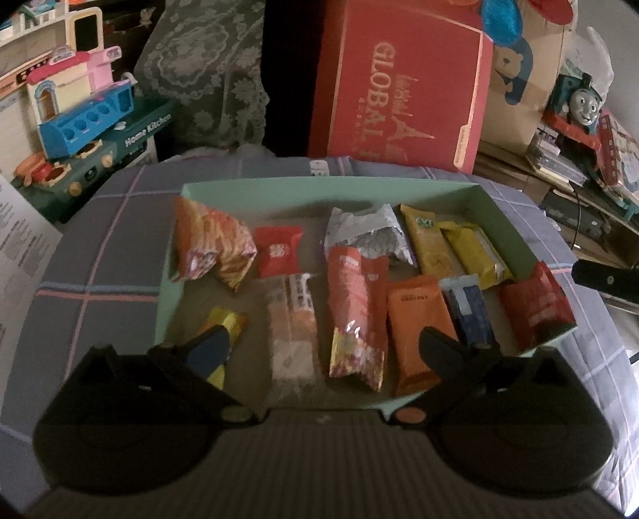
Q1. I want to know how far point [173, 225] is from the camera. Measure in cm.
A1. Roughly 23.8 cm.

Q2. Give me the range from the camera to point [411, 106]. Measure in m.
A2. Roughly 0.485 m.

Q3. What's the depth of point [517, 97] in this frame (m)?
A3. Roughly 0.502 m.

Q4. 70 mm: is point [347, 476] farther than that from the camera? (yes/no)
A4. No.

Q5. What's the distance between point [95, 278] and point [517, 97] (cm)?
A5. Roughly 83.5 cm.

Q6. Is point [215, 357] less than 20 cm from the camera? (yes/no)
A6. Yes.

